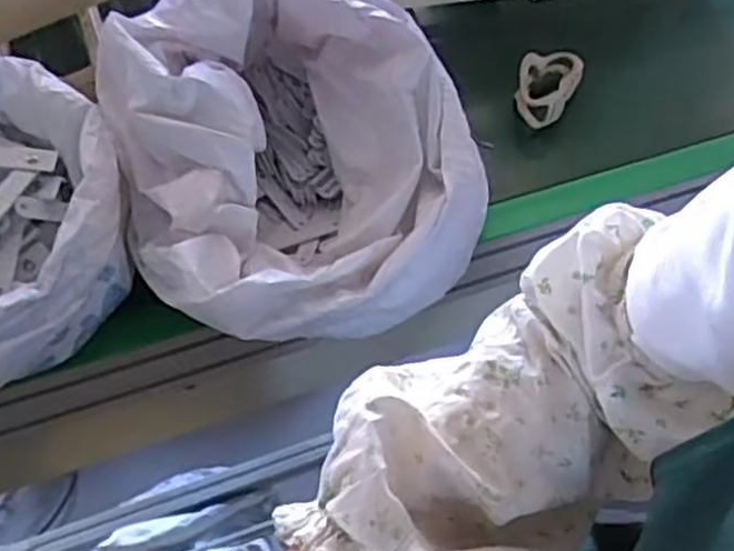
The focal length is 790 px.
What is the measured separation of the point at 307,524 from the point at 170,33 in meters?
0.526

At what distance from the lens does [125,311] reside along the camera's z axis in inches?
27.58

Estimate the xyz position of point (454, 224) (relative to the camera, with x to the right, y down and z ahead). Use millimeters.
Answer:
(76, -44, 681)

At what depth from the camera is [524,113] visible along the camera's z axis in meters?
0.843

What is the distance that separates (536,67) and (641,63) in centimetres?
14.2

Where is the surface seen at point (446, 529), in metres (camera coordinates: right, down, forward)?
(0.036, 0.116, 0.353)

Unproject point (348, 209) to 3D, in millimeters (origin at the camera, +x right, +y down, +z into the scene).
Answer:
(-17, -62, 749)

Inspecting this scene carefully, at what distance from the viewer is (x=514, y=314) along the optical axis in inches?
15.44

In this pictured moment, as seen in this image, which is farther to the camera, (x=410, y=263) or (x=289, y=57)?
(x=289, y=57)

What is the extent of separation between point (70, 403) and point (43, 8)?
0.448 metres

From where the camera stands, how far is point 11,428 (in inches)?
29.04

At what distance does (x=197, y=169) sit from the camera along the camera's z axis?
2.158ft

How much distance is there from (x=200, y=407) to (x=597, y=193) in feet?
1.551

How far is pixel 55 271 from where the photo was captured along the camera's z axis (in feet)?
2.003

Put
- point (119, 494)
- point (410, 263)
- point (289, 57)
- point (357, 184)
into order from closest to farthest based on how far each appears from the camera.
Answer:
point (410, 263)
point (357, 184)
point (289, 57)
point (119, 494)

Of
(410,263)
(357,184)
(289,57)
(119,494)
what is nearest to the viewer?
(410,263)

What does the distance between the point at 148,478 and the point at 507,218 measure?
97.9 cm

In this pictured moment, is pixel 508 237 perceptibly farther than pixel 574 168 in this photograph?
No

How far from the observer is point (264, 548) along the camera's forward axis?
1.296 meters

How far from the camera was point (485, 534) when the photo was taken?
0.368 m

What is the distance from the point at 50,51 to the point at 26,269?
1.273 ft

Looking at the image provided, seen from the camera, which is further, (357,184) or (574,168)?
(574,168)

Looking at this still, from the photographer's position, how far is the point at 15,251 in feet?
2.177
